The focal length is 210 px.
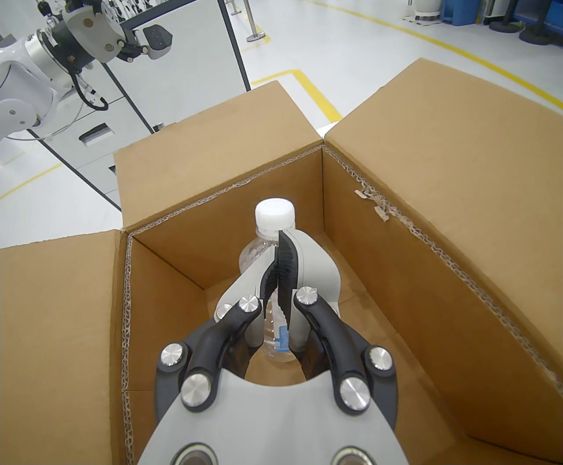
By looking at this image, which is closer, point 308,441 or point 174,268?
point 308,441

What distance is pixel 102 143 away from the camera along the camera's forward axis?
0.71 metres

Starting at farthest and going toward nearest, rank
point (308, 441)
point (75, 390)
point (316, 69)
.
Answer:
point (316, 69) → point (75, 390) → point (308, 441)

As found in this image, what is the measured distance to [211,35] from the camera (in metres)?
0.54

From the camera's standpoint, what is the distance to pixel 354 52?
2.09 meters

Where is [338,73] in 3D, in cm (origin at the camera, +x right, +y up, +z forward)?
(55.1, 148.6, 190.0)

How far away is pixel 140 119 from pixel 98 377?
0.80 m

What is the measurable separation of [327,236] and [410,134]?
195mm

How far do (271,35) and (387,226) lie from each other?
12.270 ft

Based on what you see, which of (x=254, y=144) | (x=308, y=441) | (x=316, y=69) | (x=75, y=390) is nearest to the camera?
(x=308, y=441)

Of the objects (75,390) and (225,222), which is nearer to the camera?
(75,390)

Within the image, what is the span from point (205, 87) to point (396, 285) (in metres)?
0.75

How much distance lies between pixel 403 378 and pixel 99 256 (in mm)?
331

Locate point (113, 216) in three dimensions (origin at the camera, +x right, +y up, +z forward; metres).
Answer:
(-1.213, 0.129, 1.533)

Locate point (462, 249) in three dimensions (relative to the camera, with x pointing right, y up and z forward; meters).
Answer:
(0.111, -0.009, 0.125)

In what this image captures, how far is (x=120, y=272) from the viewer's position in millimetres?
182

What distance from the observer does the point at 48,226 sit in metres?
1.59

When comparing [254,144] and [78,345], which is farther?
[254,144]

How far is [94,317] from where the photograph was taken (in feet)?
0.49

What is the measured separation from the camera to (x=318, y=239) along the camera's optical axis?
34.1cm

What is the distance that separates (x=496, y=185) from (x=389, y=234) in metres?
0.08

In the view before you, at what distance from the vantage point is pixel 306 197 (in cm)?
27.0

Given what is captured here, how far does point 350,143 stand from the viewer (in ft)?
0.65
